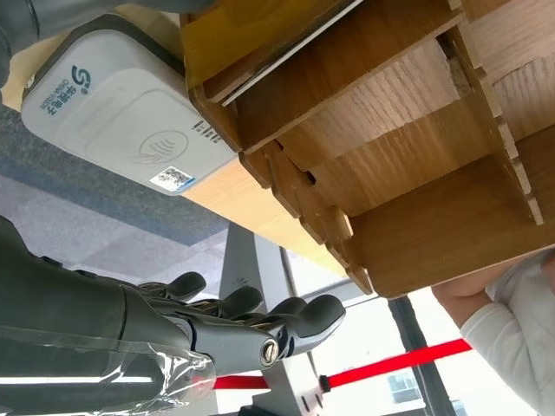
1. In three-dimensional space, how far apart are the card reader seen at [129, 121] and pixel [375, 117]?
My estimate is 134 mm.
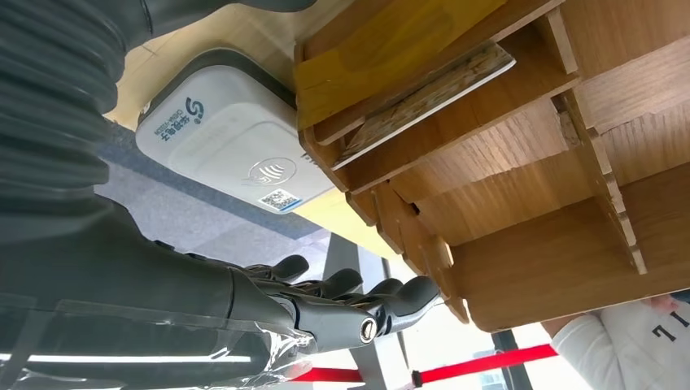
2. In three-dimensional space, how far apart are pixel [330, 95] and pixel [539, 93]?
My estimate is 81 mm.
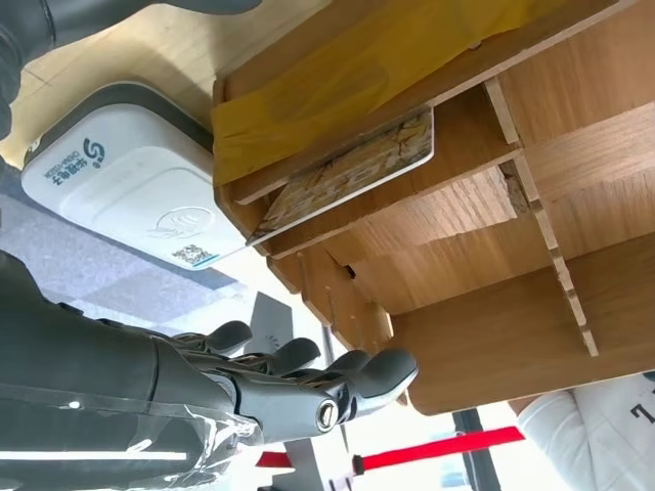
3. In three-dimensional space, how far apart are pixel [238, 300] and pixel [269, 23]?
My estimate is 2141 mm.
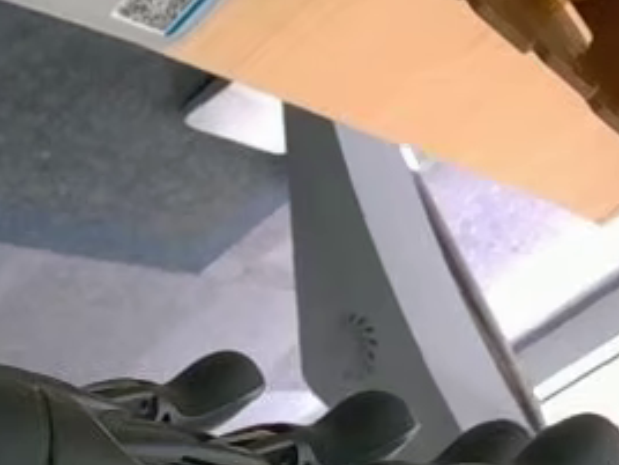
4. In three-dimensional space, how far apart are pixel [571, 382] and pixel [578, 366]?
My estimate is 137 mm.
